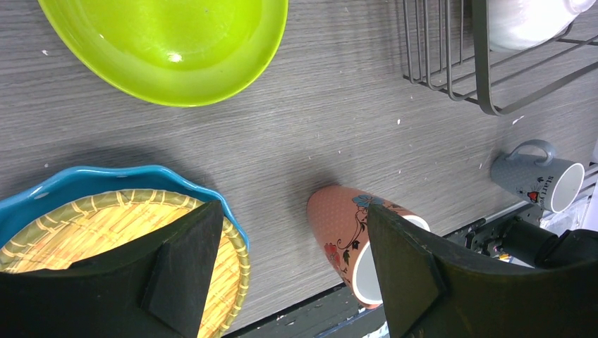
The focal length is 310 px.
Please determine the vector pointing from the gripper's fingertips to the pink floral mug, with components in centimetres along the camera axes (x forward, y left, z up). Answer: [11.8, -3.9, -1.2]
